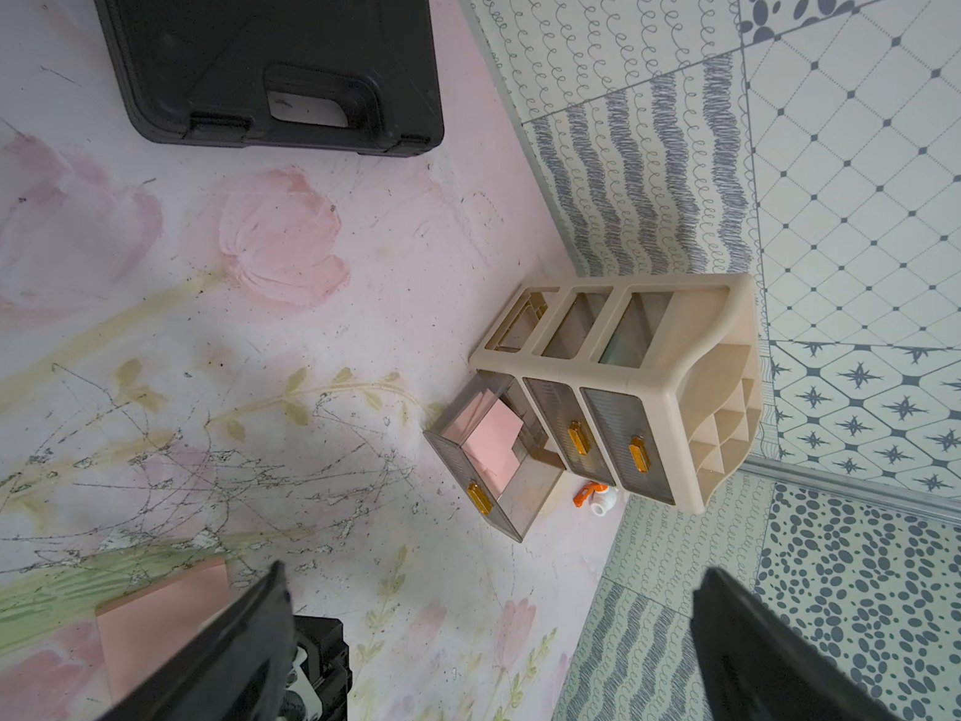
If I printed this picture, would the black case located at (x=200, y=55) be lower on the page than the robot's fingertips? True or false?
False.
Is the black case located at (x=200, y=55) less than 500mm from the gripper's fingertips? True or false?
True.
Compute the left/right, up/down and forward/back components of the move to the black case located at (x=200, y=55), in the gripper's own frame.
175mm to the left, 129mm up and 236mm forward.
